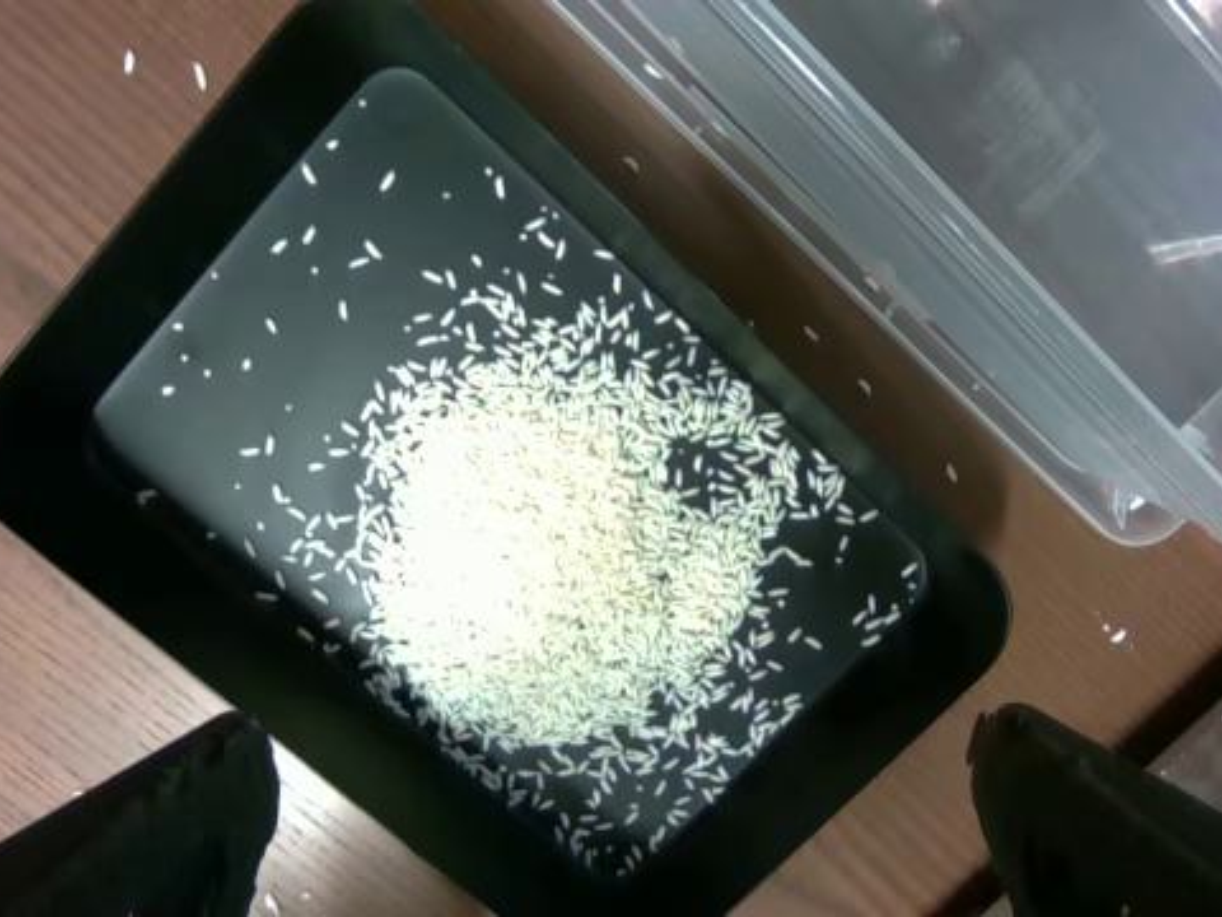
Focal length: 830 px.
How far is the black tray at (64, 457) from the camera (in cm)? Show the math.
True size ≈ 27.8 cm
Edges: (143, 201), (806, 834)
Size in pixels = √((806 - 143)² + (834 - 201)²) = 917 px
Distance = focal length · true size / size in pixels = 830 · 27.8 / 917 = 25.2 cm
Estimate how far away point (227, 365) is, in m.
0.267
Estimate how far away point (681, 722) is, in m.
0.293
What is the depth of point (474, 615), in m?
0.283
